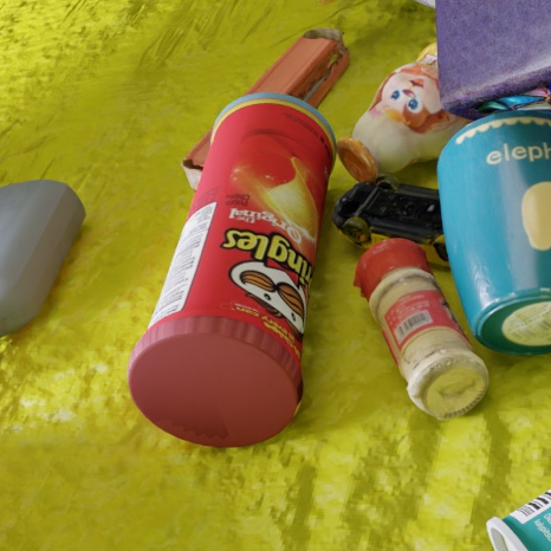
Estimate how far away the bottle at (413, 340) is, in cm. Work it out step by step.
Edge pixels: (378, 242), (464, 413)
Real span across the line of sight ≈ 9.9 cm
Apparent span = √((464 - 378)² + (413 - 242)²) = 191 px
Focal length ≈ 1080 px
Distance = focal length · real span / apparent span = 1080 · 9.9 / 191 = 56.0 cm
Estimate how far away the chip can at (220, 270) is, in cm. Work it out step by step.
Edge pixels: (309, 105), (186, 441)
Real span across the line of sight ≈ 20.3 cm
Apparent span = √((309 - 186)² + (441 - 105)²) = 358 px
Distance = focal length · real span / apparent span = 1080 · 20.3 / 358 = 61.2 cm
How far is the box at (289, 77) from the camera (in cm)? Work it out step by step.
Edge pixels: (342, 35), (193, 188)
Real span across the line of sight ≈ 15.3 cm
Apparent span = √((342 - 193)² + (188 - 35)²) = 214 px
Distance = focal length · real span / apparent span = 1080 · 15.3 / 214 = 77.2 cm
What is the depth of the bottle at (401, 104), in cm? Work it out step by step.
Edge pixels: (437, 47), (341, 161)
Real span across the line of sight ≈ 9.5 cm
Apparent span = √((437 - 341)² + (161 - 47)²) = 149 px
Distance = focal length · real span / apparent span = 1080 · 9.5 / 149 = 68.9 cm
